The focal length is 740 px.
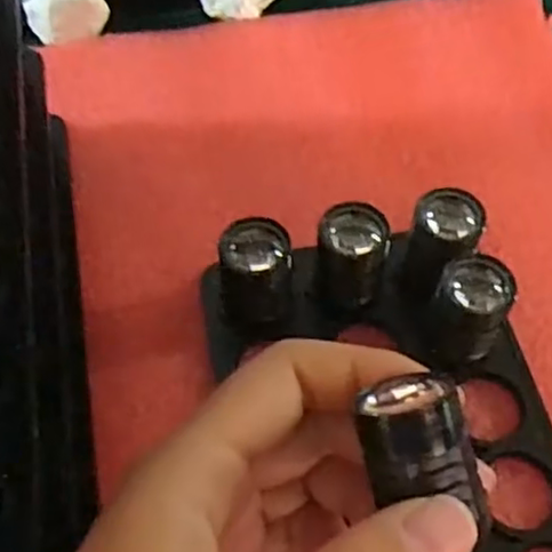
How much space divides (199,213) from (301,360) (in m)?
0.114

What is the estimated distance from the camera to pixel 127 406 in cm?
23.7

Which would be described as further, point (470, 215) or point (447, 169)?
point (447, 169)

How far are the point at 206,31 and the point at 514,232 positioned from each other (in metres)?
0.165

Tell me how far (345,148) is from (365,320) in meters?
0.083

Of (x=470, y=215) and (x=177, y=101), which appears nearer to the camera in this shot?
(x=470, y=215)

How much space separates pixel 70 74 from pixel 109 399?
0.155 m

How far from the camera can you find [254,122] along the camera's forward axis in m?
0.300

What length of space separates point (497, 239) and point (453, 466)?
134 mm

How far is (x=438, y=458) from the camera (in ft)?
0.515

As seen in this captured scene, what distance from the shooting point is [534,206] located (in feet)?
0.917

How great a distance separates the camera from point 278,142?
29.4cm

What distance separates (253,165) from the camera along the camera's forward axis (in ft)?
0.946

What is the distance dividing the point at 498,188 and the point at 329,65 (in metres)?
0.090

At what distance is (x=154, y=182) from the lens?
0.926 feet

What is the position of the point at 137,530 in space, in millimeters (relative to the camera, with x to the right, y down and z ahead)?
(-28, 52, 152)

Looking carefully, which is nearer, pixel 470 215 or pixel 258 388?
pixel 258 388

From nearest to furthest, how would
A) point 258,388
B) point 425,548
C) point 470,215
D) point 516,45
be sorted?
point 425,548
point 258,388
point 470,215
point 516,45

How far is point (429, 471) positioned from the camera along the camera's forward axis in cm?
15.7

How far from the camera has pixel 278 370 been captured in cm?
17.4

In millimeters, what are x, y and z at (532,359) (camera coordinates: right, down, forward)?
(85, 28, 245)

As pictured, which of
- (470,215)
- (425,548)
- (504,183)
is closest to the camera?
(425,548)

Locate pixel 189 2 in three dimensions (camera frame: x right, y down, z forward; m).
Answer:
(-0.041, -0.128, 0.344)
